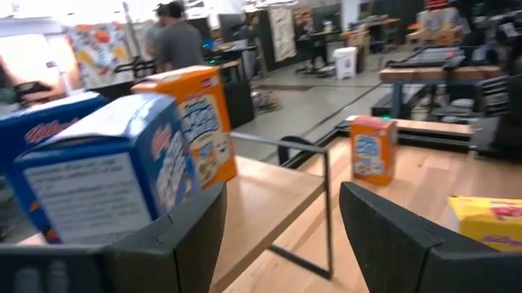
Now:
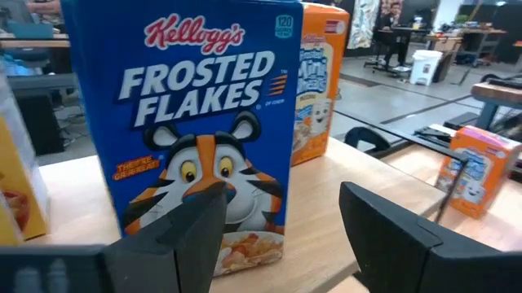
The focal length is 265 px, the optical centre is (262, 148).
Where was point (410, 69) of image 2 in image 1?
[335, 67]
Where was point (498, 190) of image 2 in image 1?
[394, 159]
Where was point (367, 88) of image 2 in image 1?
[303, 92]
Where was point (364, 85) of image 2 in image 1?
[300, 91]
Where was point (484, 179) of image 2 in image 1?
[380, 154]
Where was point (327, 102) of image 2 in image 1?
[224, 135]
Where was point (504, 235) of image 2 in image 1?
[406, 191]
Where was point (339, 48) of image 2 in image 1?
[220, 94]
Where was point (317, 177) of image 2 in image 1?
[230, 194]
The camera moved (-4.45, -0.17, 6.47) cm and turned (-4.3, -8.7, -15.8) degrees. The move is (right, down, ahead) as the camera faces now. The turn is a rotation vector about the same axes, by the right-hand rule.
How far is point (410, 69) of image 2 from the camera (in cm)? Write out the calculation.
In image 1: (335, 67)
Lens distortion: small
Corrected for the turn = (335, 67) rotated by (4.3, 8.7, 15.8) degrees = (407, 70)
Shift in x = 407 - 410 = -3 px, too small to triangulate
Depth by eye: about 515.8 cm
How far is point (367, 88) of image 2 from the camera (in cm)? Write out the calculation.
In image 1: (303, 92)
Lens distortion: small
Corrected for the turn = (303, 92) rotated by (4.3, 8.7, 15.8) degrees = (364, 88)
Shift in x = 364 - 367 = -3 px, too small to triangulate
Depth by eye: about 444.2 cm
